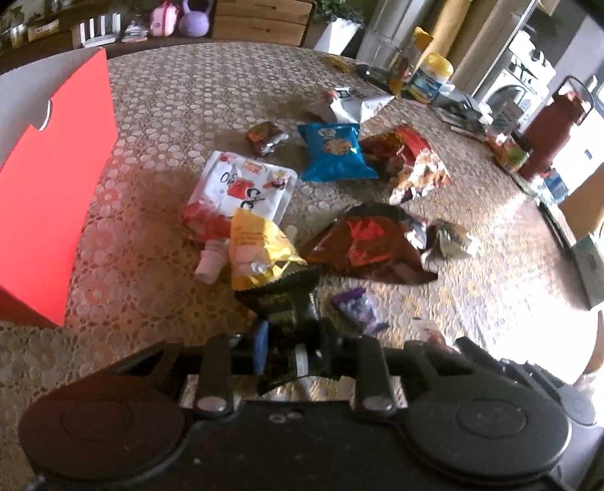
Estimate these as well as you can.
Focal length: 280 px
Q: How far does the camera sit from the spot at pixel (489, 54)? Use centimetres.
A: ~95.8 cm
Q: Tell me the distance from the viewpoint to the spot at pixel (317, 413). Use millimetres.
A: ~59 mm
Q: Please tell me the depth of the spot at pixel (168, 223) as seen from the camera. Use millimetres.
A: ~207 mm
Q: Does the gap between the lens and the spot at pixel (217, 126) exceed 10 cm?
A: yes
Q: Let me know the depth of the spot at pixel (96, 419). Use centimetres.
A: ~4.5 cm
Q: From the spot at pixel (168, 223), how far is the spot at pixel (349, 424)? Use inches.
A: ~7.9 in
